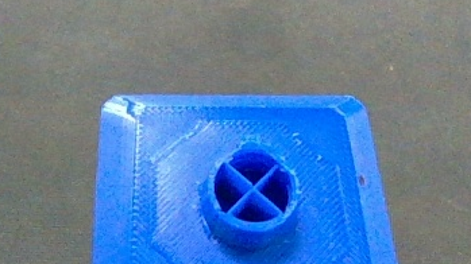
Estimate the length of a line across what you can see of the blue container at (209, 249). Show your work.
Physical span ≈ 4.2 cm
Edges: (93, 249), (393, 249)
Span in the image = 393 - 93 = 300 px
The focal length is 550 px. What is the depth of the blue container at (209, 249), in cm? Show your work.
Depth = focal length · physical span / span in the image = 550 · 4.2 / 300 = 7.7 cm
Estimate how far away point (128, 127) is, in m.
0.083
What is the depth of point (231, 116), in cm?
8.3
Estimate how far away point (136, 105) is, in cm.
8.5
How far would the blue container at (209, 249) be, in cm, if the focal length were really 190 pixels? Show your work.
Depth = focal length · physical span / span in the image = 190 · 4.2 / 300 = 2.7 cm
